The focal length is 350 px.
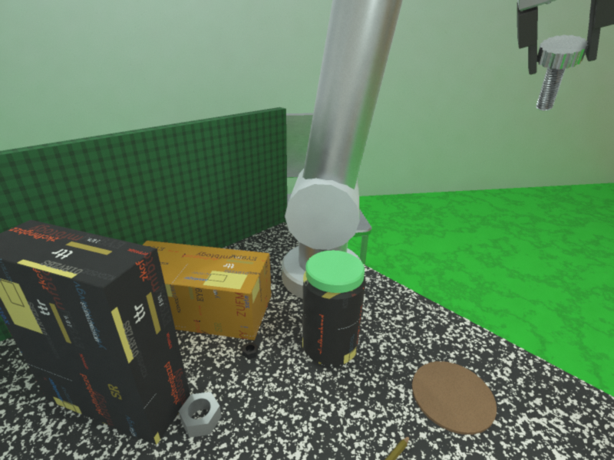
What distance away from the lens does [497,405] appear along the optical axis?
423 millimetres

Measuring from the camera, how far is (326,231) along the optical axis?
1.712 feet

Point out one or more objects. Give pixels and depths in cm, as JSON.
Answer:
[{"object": "jar", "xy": [332, 307], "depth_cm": 41.3}, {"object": "nut", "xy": [251, 353], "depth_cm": 47.3}, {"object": "box", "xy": [94, 325], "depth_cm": 30.3}]

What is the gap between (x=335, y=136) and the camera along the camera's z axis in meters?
0.470

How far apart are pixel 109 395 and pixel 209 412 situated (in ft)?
0.341

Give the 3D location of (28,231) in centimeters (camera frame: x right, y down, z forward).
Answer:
(-27.1, 0.2, 34.3)

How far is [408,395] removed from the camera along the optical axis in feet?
1.421

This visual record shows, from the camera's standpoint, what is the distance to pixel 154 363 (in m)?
0.349

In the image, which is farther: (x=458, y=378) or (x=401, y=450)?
(x=458, y=378)

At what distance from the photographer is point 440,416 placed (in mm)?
406

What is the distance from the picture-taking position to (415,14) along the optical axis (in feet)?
7.558

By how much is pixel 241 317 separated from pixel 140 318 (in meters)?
0.183

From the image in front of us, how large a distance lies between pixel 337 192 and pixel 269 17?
6.978 feet

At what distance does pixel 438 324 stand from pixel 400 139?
7.813 ft

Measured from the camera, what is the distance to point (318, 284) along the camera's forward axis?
1.342 ft

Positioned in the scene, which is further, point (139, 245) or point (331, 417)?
point (331, 417)

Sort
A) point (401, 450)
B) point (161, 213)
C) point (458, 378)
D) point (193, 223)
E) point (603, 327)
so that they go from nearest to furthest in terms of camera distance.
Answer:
point (401, 450), point (458, 378), point (161, 213), point (193, 223), point (603, 327)

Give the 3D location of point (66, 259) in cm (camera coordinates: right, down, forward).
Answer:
(-20.7, 2.5, 30.4)
